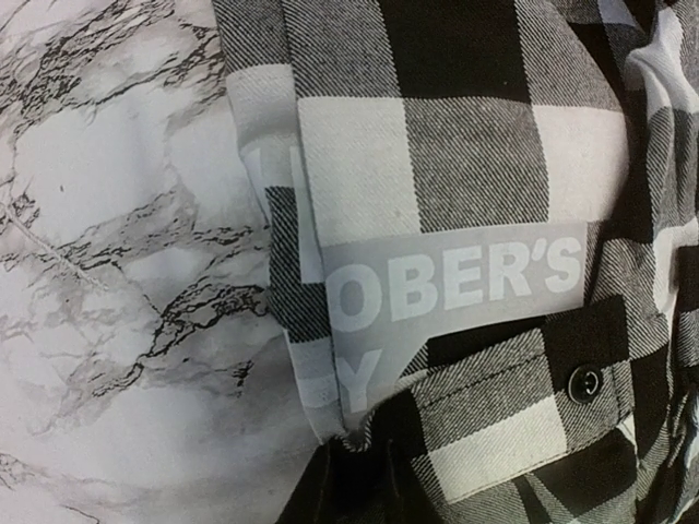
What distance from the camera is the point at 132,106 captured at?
0.279 ft

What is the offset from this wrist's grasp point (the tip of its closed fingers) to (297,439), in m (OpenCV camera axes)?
(-0.017, -0.005, 0.002)

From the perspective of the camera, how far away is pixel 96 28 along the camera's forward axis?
3.18 inches

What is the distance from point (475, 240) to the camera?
90 millimetres

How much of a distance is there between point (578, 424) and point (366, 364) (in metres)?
0.067

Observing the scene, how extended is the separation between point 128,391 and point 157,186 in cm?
5.8

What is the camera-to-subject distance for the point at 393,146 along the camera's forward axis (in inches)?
3.26

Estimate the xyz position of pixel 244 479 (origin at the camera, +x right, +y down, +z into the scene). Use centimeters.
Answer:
(-3.3, 6.2, 9.3)

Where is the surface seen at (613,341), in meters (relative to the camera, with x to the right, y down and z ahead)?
(0.076, 0.021, 0.090)

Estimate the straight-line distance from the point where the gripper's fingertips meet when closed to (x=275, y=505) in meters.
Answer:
0.032

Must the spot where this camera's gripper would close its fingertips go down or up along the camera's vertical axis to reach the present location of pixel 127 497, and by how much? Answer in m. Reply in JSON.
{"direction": "down", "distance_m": 0.020}

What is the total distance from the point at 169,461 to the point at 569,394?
0.118 metres

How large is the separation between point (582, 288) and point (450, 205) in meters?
0.051

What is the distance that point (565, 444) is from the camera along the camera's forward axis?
8.9 cm

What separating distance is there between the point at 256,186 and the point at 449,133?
50 mm

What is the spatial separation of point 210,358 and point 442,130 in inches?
3.30

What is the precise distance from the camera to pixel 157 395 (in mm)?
89

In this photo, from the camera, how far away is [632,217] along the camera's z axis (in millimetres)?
88

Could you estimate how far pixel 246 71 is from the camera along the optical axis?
0.078 m

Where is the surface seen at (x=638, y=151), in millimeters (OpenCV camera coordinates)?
(87, -37, 87)

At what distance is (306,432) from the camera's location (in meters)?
0.096

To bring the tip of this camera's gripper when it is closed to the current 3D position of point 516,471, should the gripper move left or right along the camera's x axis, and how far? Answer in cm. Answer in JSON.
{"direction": "right", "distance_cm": 4.6}
